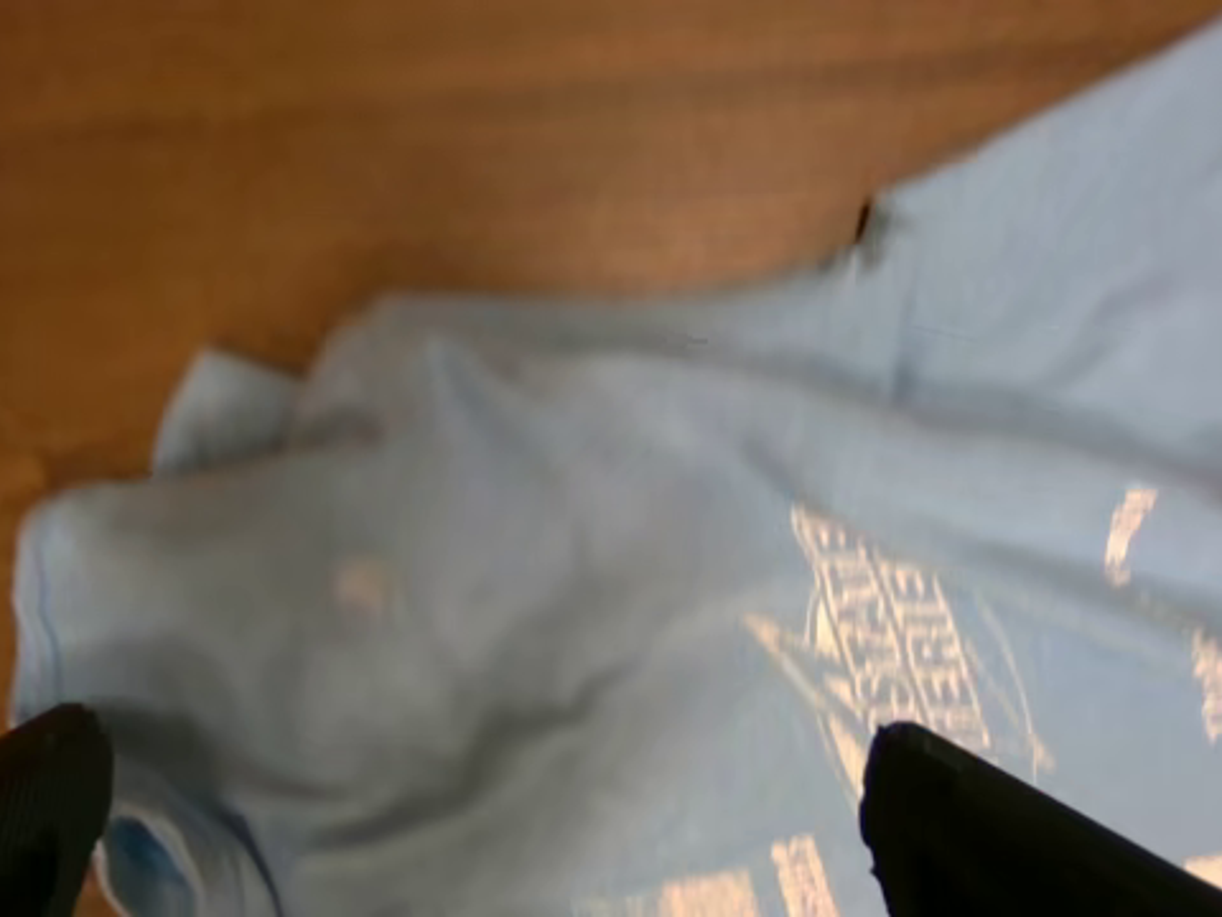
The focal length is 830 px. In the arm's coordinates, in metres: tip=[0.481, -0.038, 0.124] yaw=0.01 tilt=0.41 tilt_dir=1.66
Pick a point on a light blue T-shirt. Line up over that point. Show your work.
Light blue T-shirt: pixel (525, 587)
Spot straight below the gripper: (503, 561)
Error right in the picture ≈ 0.006 m
Error up in the picture ≈ -0.007 m
Picture right, in the arm's axes = (cos(yaw), sin(yaw)) = (cos(0.01), sin(0.01)) = (1.000, 0.010)
Picture up, in the arm's axes = (-sin(yaw), cos(yaw)) = (-0.010, 1.000)
Move = error right · picture right + error up · picture up = 0.006 · (1.000, 0.010) + (-0.007) · (-0.010, 1.000) = (0.006, -0.007) m
Target = tip + move = (0.481, -0.038) + (0.006, -0.007) = (0.487, -0.045) m
Distance to move = √(0.006² + (-0.007)²) = 0.009 m
Already lined up (within 0.02 m)? 0.009 < 0.02, so yes
